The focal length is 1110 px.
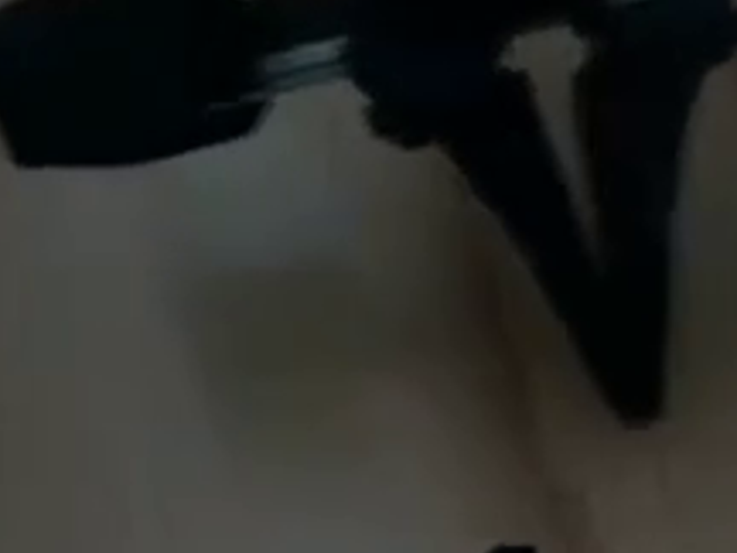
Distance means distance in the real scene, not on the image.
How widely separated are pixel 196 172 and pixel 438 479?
0.10 meters

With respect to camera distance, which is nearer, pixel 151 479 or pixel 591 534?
pixel 591 534

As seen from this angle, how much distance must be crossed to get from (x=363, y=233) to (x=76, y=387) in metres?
0.07

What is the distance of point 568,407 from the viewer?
228 mm

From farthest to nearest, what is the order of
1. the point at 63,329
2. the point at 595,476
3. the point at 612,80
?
the point at 63,329 > the point at 595,476 > the point at 612,80

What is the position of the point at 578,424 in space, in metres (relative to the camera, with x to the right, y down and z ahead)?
(0.044, 0.031, 0.225)

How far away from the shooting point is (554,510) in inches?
8.48

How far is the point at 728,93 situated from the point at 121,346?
155 mm

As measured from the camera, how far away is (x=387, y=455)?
0.751ft

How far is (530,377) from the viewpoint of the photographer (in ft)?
0.77

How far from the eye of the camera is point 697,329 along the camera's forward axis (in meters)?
0.23

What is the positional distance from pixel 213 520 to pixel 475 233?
86mm

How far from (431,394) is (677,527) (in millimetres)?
59

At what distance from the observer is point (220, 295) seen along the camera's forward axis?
259 millimetres

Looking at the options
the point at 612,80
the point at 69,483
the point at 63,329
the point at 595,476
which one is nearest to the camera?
the point at 612,80

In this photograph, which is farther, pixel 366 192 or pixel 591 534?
pixel 366 192

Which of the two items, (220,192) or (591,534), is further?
(220,192)

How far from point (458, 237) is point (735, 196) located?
0.213ft

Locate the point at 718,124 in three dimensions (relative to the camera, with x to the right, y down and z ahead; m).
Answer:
(0.085, -0.037, 0.264)

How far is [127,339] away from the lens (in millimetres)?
257

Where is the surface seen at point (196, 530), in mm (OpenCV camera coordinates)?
(-34, 51, 227)

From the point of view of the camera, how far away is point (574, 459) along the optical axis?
22.1 cm

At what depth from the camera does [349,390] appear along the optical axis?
23.9 centimetres
